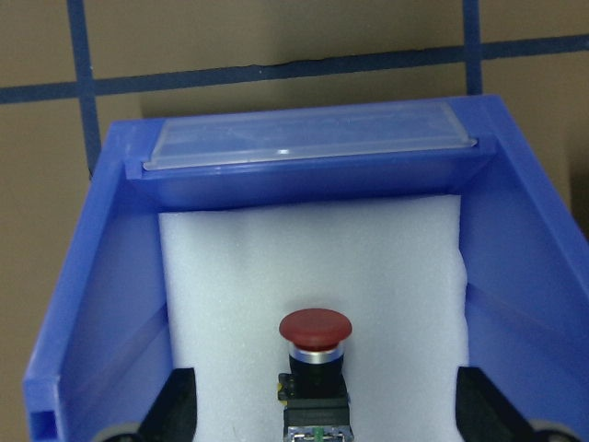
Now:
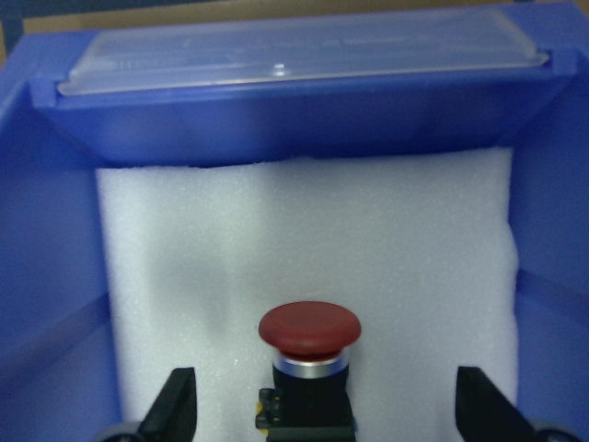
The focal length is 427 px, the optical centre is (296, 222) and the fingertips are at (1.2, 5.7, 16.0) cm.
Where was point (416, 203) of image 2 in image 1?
[391, 236]
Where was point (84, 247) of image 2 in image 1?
[150, 272]
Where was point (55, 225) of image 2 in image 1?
[132, 258]
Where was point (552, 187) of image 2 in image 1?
[489, 226]
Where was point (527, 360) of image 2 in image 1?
[476, 352]
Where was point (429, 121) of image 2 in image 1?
[398, 179]
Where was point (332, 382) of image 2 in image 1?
[332, 366]
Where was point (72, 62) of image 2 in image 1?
[151, 146]
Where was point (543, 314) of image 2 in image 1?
[486, 318]
